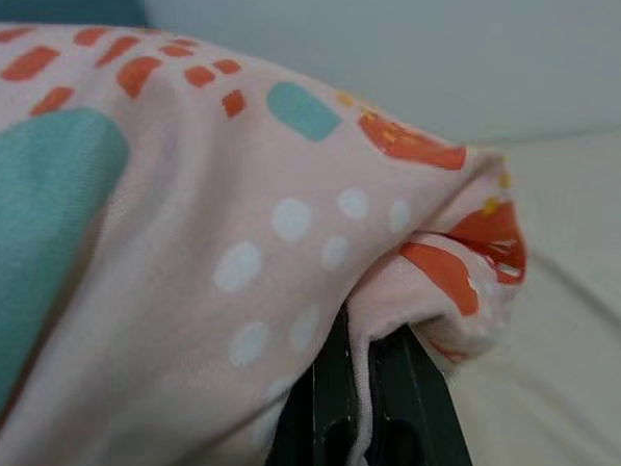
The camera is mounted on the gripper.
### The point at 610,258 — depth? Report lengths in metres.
Approx. 0.483 m.

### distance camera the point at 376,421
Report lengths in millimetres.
Approx. 66 mm.

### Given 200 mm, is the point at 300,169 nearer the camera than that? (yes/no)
Yes.

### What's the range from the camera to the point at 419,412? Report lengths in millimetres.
Approx. 65 mm.

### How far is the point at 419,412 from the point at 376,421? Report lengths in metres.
Approx. 0.007 m.

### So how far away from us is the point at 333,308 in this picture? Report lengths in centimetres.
Approx. 7.1 cm.

